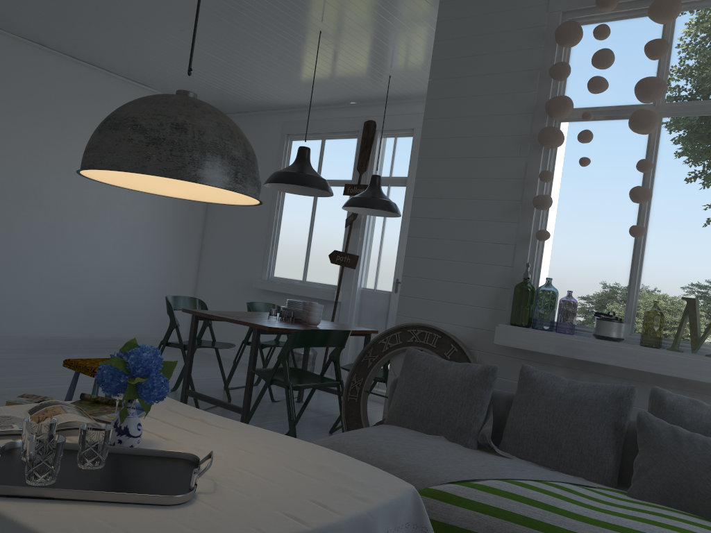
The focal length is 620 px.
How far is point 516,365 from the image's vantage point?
402cm

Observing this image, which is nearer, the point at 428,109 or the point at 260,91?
the point at 428,109

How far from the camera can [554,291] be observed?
980 cm

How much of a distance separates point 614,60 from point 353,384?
9.28ft

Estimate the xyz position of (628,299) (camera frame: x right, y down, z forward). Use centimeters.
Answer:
(165, 13, 371)

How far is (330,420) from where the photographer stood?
236 inches

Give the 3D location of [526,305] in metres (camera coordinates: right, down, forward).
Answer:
(1.92, 0.31, 6.91)

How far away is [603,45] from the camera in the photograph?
12.9 ft

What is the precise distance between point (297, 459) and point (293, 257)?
6.47 metres

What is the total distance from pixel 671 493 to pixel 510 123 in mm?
2497

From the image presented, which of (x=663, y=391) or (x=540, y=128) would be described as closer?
(x=663, y=391)

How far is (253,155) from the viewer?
2.03 metres

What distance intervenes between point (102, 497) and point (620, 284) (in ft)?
10.4

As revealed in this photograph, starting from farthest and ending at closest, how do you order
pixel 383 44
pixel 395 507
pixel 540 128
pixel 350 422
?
pixel 383 44, pixel 350 422, pixel 540 128, pixel 395 507

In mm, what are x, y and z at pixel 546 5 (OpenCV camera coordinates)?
(1275, -1819, 4119)

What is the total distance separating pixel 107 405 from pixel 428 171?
2870 mm

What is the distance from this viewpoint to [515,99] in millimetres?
4190

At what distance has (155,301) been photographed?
9.07 metres

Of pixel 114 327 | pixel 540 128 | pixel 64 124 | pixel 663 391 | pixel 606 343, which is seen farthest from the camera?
pixel 114 327

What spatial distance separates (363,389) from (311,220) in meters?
4.21

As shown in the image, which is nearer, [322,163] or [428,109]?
[428,109]

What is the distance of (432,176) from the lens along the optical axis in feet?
14.8

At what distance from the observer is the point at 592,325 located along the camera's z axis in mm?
3828
